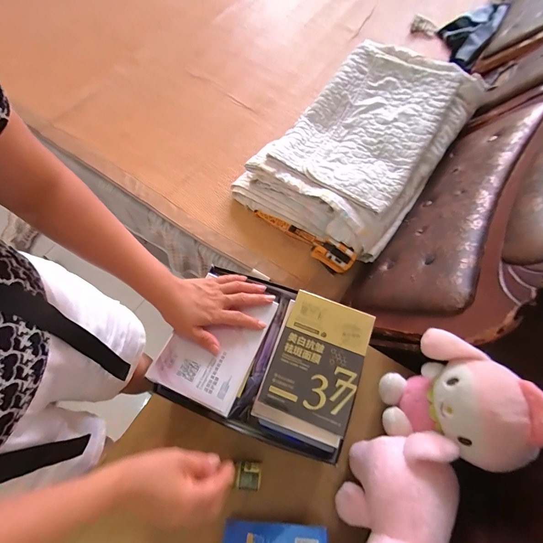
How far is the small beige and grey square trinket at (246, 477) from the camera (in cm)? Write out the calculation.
Edges: (247, 460), (247, 490)
Actual size: about 4.8 cm
Size in the image = 490 - 460 = 30 px
Focal length: about 320 px
Distance = focal length * actual size / size in the image = 320 * 4.8 / 30 = 51.2 cm
